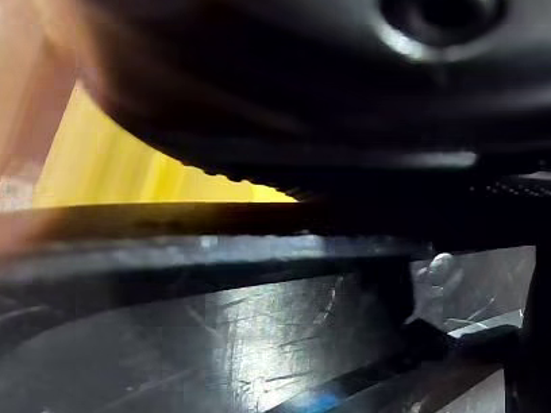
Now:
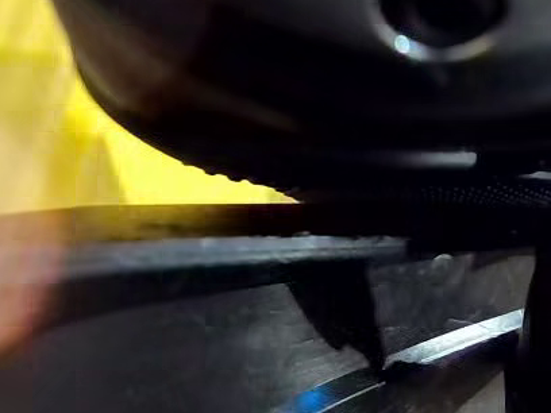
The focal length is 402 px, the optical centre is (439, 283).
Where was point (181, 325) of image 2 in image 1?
on the gripper
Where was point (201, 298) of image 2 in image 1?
on the gripper
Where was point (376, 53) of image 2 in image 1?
on the gripper
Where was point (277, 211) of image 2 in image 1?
on the gripper
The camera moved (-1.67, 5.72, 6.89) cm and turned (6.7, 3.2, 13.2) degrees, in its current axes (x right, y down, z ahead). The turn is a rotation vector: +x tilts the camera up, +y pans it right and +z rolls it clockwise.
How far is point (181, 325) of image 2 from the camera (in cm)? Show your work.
Match in image 1: it moves with the camera, so can't triangulate
Depth by eye ≈ 6.3 cm
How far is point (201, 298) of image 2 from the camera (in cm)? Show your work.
Match in image 1: it moves with the camera, so can't triangulate
Depth by eye ≈ 6.2 cm
